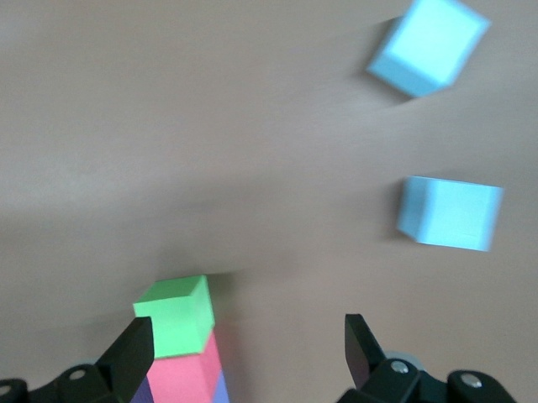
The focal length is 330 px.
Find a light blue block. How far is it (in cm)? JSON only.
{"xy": [445, 213], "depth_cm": 30.0}
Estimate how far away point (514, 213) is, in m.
0.36
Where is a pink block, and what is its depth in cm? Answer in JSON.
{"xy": [186, 378], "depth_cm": 33.3}
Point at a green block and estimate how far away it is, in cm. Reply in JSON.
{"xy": [178, 306], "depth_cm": 32.3}
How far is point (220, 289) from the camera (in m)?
0.38
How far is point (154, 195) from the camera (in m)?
0.37
